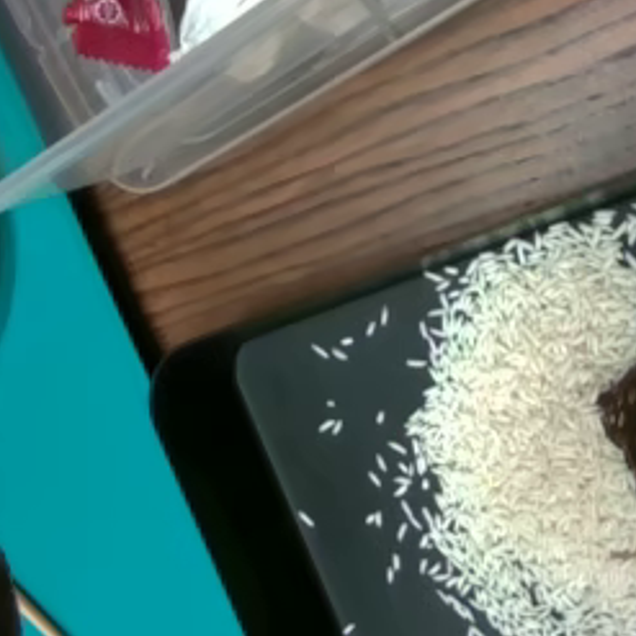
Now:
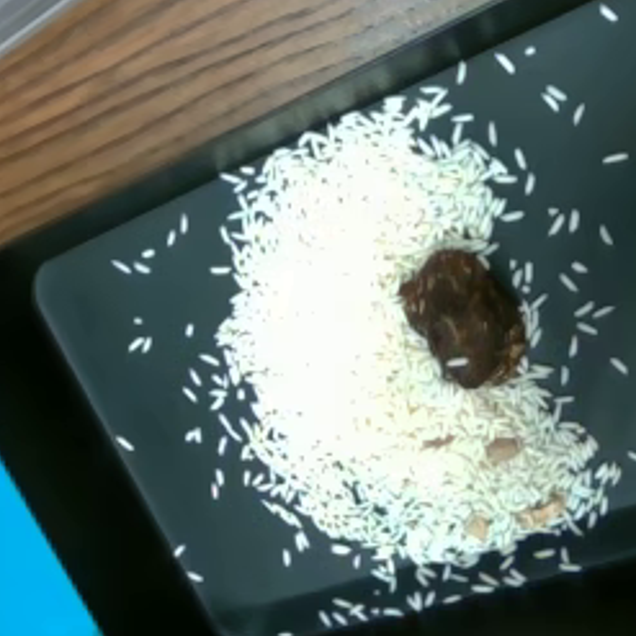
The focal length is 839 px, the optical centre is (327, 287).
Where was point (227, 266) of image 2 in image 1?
[423, 360]
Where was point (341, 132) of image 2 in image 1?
[547, 241]
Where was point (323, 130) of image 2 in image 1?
[529, 237]
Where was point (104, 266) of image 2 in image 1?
[303, 349]
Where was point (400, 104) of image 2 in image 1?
[610, 218]
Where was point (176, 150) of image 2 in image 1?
[382, 246]
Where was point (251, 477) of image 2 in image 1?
[427, 566]
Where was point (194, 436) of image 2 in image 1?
[375, 519]
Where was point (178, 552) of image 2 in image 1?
[348, 630]
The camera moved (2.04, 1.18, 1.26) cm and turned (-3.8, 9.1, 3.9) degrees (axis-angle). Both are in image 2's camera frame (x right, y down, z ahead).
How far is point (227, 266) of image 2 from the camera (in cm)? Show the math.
In image 1: (423, 360)
Lens distortion: small
Without the rotation = (423, 360) rotated by (3.8, -9.1, -3.9) degrees = (292, 302)
Disparity in x = 292 - 227 = 65 px
Pixels from centre = 292 - 327 = -35 px
Depth = (focal length * move right - pixels from centre * move ahead) / disparity = (839 * 2.04 - (-35) * 1.26) / 65 = (1711.56 - (-44.1)) / 65 = 1755.66 / 65 = 27.0 cm
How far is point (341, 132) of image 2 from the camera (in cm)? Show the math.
In image 1: (547, 241)
Lens distortion: small
Without the rotation = (547, 241) rotated by (3.8, -9.1, -3.9) degrees = (405, 177)
Disparity in x = 405 - 341 = 64 px
Pixels from centre = 405 - 327 = 78 px
Depth = (focal length * move right - pixels from centre * move ahead) / disparity = (839 * 2.04 - 78 * 1.26) / 64 = (1711.56 - 98.28) / 64 = 1613.28 / 64 = 25.2 cm
